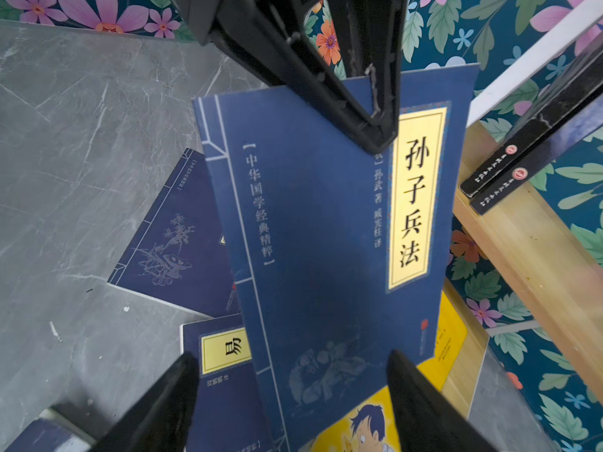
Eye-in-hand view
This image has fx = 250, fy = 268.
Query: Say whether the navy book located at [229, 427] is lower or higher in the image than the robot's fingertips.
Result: Lower
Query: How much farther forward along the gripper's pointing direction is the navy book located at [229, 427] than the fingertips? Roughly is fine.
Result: About 7 centimeters
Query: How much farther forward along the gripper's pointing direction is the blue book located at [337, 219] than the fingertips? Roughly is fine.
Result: About 5 centimeters
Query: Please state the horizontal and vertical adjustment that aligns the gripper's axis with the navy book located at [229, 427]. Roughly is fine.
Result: 5 centimeters to the left, 18 centimeters down
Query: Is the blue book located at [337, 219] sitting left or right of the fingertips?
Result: Right
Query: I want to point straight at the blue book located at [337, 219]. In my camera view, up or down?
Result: Up
